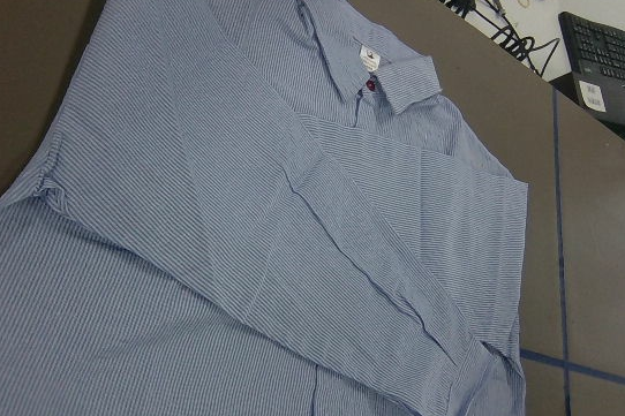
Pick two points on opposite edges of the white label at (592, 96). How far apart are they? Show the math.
Real span ~ 5.0 cm
Opposite edges: (588, 83), (596, 109)
Span in pixels = sqrt((596 - 588)**2 + (109 - 83)**2) = 27 px
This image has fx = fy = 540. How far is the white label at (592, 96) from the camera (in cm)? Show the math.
Depth = focal length * real span / span in pixels = 540 * 5.0 / 27 = 100.0 cm
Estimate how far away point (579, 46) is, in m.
1.08
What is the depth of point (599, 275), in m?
0.75
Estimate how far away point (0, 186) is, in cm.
32.7
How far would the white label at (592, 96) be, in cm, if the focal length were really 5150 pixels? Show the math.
Depth = focal length * real span / span in pixels = 5150 * 5.0 / 27 = 953.7 cm
